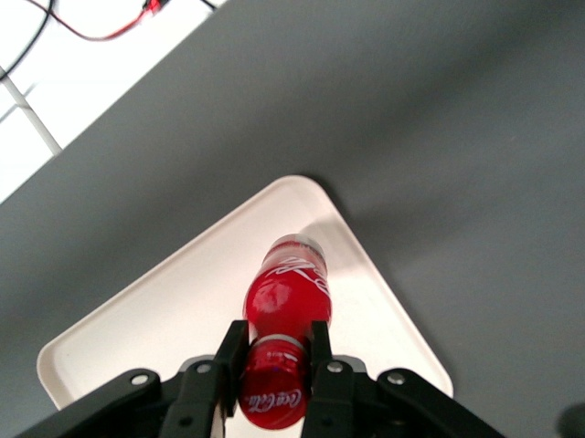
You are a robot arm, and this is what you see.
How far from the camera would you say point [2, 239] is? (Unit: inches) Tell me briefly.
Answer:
14.7 inches.
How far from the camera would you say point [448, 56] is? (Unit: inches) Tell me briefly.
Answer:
11.8 inches.
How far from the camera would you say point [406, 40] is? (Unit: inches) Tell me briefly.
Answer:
11.9 inches.
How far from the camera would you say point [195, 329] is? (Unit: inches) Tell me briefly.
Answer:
13.6 inches.
